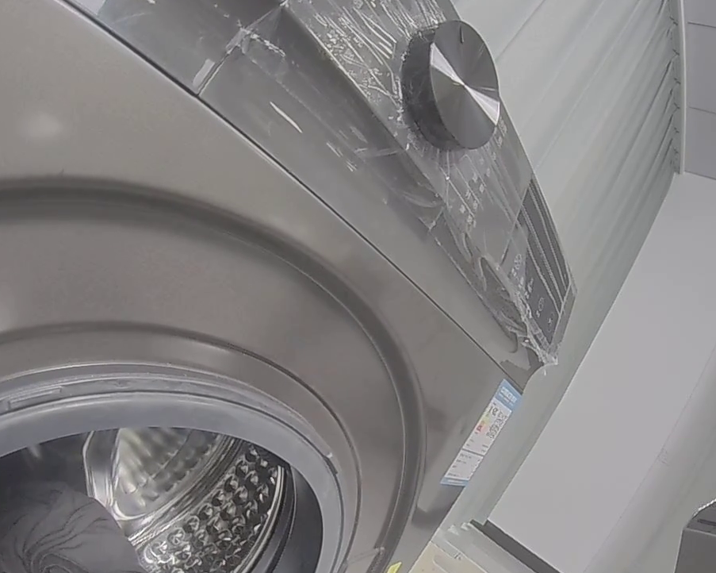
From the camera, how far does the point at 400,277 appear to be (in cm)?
21.6

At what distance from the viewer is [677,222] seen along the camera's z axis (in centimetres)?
225.2

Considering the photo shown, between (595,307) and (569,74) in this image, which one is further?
(595,307)

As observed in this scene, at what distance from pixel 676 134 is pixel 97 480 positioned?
3.193 metres

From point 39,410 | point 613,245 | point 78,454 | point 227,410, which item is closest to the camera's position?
point 39,410

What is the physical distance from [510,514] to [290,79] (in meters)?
2.526

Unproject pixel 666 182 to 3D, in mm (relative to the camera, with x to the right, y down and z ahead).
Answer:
(2005, -813, 2351)

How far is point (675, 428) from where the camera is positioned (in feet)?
6.001

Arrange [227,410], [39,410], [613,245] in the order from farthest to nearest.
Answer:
[613,245] > [227,410] > [39,410]

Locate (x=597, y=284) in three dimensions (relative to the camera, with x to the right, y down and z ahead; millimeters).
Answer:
(1226, -61, 1944)

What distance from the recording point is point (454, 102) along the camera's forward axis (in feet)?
0.589

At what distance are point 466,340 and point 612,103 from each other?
1.669m

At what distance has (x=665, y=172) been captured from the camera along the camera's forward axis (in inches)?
88.95

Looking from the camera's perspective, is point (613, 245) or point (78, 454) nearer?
point (78, 454)

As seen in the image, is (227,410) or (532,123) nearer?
(227,410)

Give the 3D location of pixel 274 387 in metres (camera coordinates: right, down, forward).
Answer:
(-0.043, 0.049, 0.202)

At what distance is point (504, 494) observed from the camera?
211.3 cm

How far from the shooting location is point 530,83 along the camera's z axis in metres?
1.068

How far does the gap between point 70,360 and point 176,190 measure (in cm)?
7.2

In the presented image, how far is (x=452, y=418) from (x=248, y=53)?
27.2 centimetres

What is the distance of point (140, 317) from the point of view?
0.499 ft

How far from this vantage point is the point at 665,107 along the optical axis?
1904 mm

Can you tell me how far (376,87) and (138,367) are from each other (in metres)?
0.143
